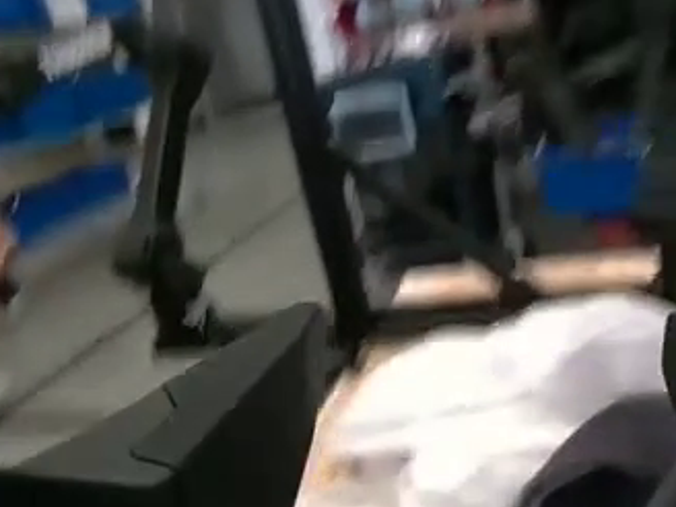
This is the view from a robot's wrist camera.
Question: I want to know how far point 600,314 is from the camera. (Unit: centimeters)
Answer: 45.7 cm

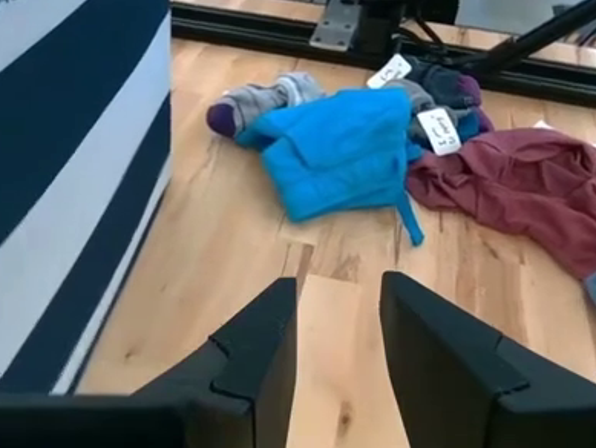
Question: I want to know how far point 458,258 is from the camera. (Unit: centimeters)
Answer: 42.1 cm

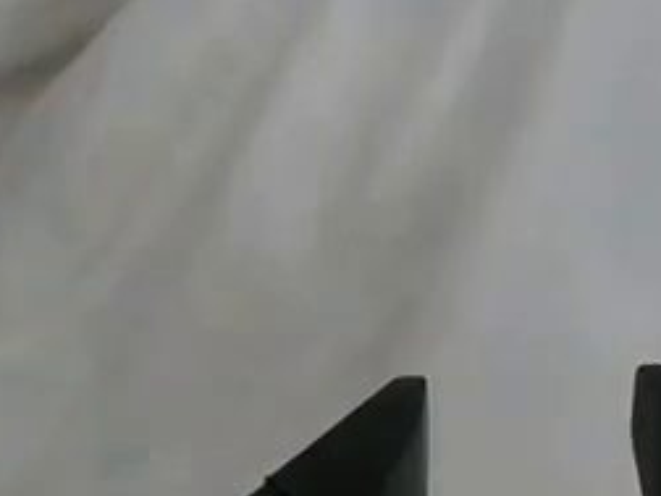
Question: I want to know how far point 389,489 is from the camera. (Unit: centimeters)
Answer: 7.8 cm

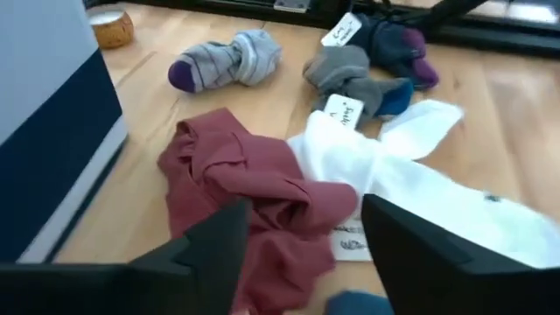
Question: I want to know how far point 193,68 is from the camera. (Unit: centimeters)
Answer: 30.4 cm

